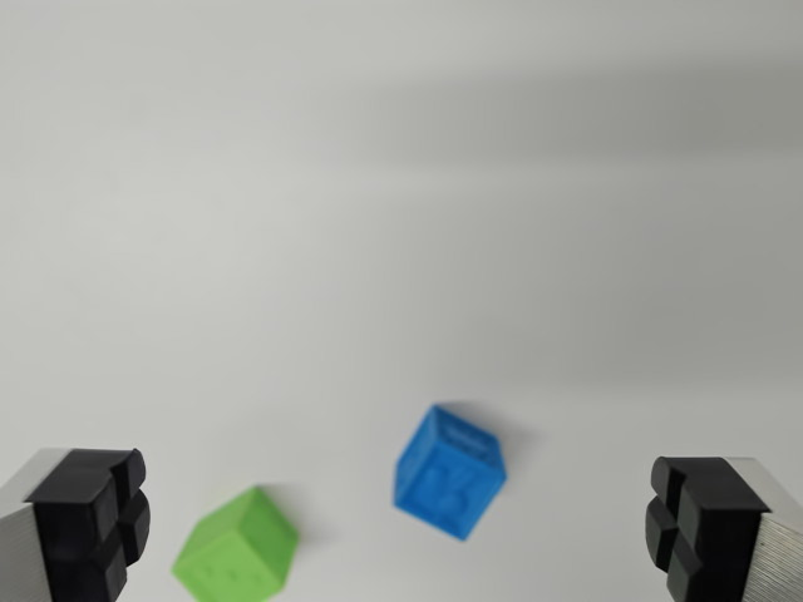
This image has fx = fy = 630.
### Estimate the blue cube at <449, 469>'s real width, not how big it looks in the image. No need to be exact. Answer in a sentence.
My estimate is 70 millimeters.

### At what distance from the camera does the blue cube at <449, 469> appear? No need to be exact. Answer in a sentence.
The camera is 400 millimeters from the blue cube at <449, 469>.

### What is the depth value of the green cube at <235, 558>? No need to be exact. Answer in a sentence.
The green cube at <235, 558> sits about 411 millimeters away.

